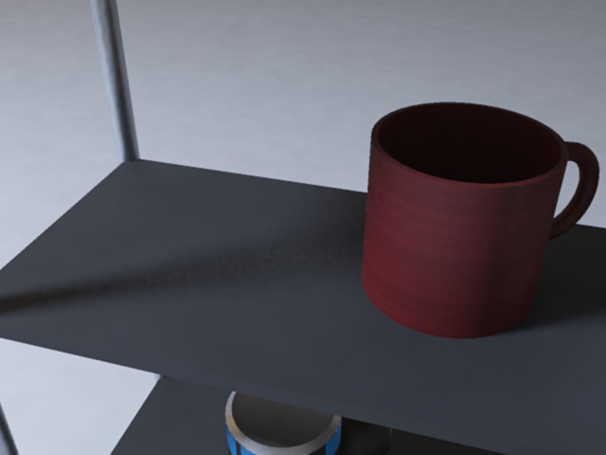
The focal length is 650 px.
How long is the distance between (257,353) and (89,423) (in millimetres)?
602

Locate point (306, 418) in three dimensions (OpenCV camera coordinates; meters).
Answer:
(0.002, 0.118, 0.405)

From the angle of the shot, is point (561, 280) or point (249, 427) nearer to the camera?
point (561, 280)

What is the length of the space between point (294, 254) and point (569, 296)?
14.8cm

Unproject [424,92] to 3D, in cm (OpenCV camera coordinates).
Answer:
(32.7, -36.3, 174.9)

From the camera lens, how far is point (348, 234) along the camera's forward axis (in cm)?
38.6

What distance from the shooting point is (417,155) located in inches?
13.84

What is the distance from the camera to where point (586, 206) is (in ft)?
1.126

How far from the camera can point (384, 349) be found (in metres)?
0.306

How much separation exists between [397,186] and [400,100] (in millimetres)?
1469

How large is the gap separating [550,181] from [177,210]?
22.6 cm

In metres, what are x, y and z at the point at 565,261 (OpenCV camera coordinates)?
(0.148, 0.019, 0.364)

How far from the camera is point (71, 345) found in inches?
12.24

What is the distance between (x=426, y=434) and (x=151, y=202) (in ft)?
0.757

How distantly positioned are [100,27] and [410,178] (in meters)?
0.242

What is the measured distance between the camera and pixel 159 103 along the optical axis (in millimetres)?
1677

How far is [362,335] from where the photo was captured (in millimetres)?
314

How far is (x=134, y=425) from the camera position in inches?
21.17

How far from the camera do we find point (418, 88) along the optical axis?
5.814ft
